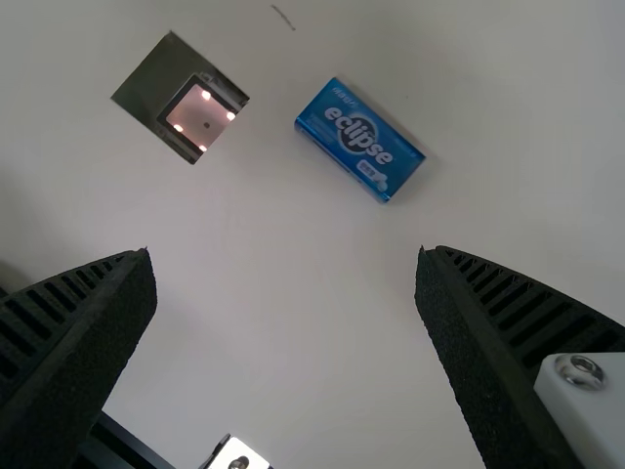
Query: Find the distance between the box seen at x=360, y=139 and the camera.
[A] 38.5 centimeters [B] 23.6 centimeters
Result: B
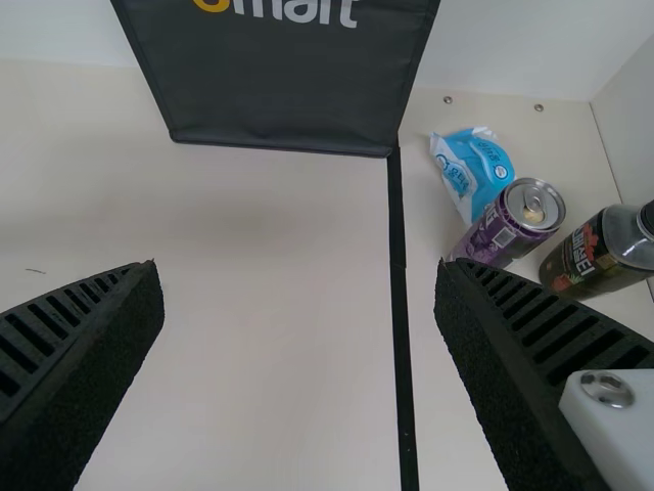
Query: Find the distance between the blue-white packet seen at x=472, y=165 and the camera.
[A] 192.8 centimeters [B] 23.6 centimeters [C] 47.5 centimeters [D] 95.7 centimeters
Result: C
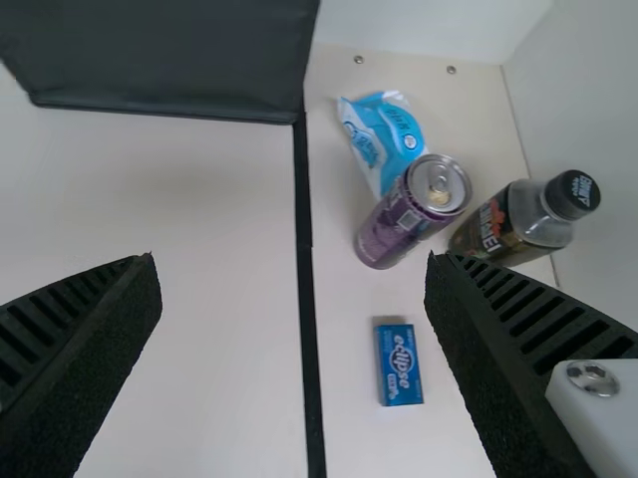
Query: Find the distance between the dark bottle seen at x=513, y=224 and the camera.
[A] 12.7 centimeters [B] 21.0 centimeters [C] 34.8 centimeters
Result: C
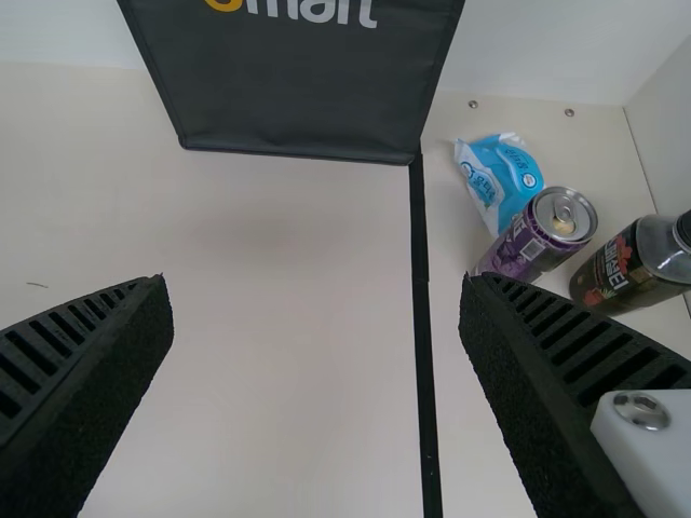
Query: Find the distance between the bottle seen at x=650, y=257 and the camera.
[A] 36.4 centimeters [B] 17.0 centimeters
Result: A
